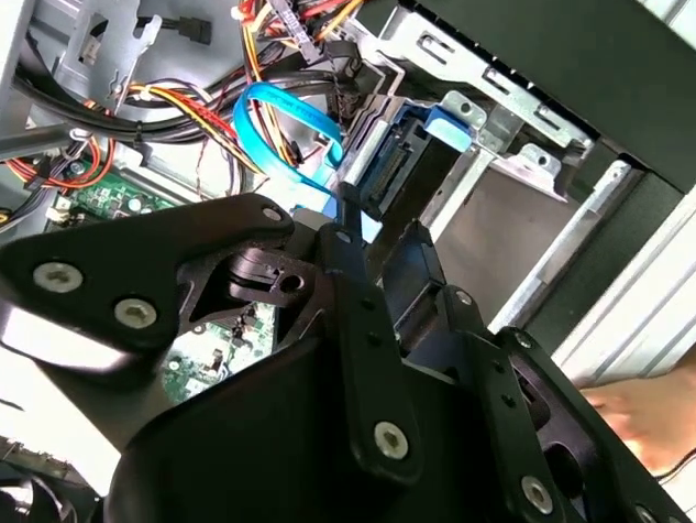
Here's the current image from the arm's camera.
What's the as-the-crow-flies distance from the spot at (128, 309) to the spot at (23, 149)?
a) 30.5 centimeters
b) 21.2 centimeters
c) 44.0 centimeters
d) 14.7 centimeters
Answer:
b) 21.2 centimeters
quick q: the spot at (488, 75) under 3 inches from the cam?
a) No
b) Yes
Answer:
a) No
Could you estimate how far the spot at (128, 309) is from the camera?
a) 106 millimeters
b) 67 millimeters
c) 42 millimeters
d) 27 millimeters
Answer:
b) 67 millimeters
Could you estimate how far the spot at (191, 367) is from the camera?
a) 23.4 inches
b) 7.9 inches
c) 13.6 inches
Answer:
c) 13.6 inches
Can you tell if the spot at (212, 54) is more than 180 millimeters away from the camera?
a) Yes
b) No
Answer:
a) Yes
